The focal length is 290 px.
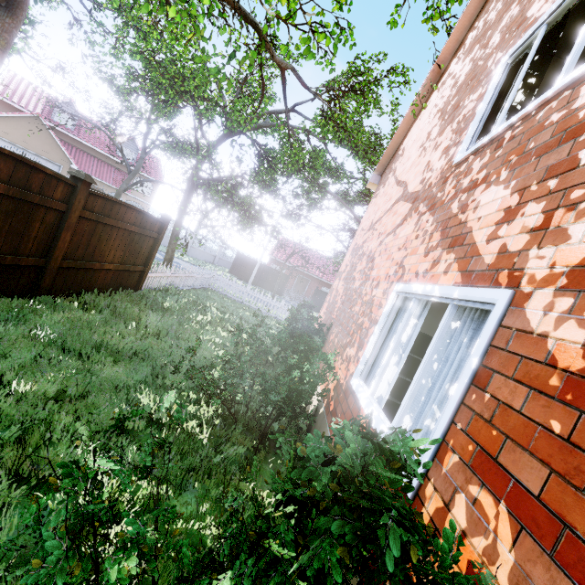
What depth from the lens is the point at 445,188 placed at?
358cm

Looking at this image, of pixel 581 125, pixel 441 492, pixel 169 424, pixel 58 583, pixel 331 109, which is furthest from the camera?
pixel 331 109

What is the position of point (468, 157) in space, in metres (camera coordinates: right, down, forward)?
(1.99, -1.53, 3.31)

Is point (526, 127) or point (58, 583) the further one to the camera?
point (526, 127)

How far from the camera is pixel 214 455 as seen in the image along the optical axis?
353 centimetres

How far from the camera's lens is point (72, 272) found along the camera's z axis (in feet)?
19.3

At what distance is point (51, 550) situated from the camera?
3.77 ft

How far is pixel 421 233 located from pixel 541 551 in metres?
3.22

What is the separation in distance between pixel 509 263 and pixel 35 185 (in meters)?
6.00

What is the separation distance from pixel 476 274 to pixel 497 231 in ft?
1.14

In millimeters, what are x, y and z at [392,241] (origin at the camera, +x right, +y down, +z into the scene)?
(1676, -850, 4898)

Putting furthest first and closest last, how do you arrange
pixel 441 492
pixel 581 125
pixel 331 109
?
pixel 331 109 → pixel 581 125 → pixel 441 492

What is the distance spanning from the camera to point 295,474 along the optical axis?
41.5 inches

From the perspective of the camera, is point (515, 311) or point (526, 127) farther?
point (526, 127)

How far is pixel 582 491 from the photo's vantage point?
101cm

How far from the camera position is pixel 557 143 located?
1.94 metres

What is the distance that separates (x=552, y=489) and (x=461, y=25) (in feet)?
29.1

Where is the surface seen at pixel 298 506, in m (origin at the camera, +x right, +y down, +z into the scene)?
(0.02, 0.84, 1.14)

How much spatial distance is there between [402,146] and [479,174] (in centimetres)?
643

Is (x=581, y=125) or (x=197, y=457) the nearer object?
(x=581, y=125)

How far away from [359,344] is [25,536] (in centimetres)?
368

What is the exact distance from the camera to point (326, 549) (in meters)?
0.98

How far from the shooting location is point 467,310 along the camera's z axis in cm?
232
